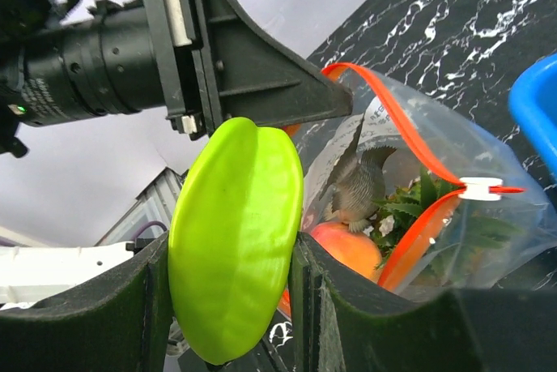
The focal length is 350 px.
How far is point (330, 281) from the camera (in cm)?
8.8
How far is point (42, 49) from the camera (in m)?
0.193
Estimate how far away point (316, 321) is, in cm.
8.7
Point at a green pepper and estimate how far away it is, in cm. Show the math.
Pixel: (235, 220)
Edges: (203, 359), (258, 127)
Size in pixels = sqrt((258 - 203)^2 + (359 - 127)^2) = 238 px
True size: about 9.1 cm
Distance from the camera = focal length * true size / size in pixels = 350 * 9.1 / 238 = 13.4 cm
